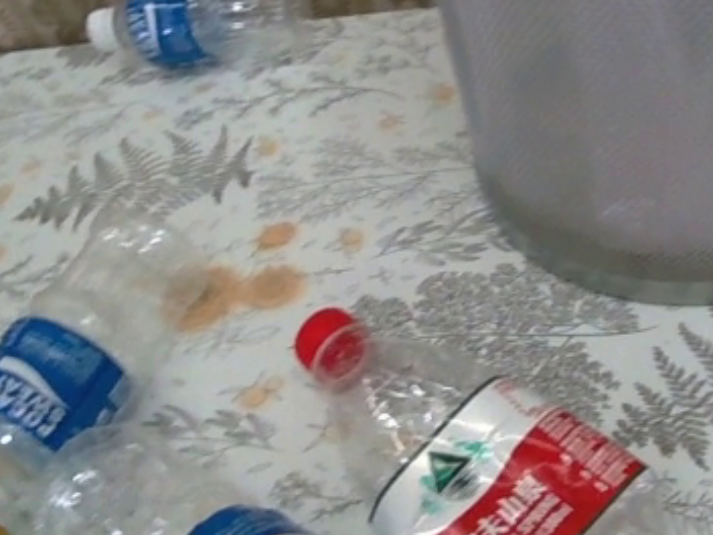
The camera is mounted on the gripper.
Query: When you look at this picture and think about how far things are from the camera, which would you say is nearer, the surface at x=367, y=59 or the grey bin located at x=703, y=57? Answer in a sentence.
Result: Of the two, the surface at x=367, y=59 and the grey bin located at x=703, y=57, the one nearest the camera is the grey bin located at x=703, y=57.
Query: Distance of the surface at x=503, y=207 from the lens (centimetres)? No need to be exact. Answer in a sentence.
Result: The camera is separated from the surface at x=503, y=207 by 40 cm.
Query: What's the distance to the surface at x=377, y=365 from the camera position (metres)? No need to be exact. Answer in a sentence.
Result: The surface at x=377, y=365 has a depth from the camera of 0.34 m.
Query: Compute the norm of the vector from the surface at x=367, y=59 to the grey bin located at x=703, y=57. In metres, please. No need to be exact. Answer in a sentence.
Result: The distance from the surface at x=367, y=59 to the grey bin located at x=703, y=57 is 0.32 m.
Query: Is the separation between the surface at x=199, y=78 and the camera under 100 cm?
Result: Yes
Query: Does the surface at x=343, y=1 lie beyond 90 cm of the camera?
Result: No
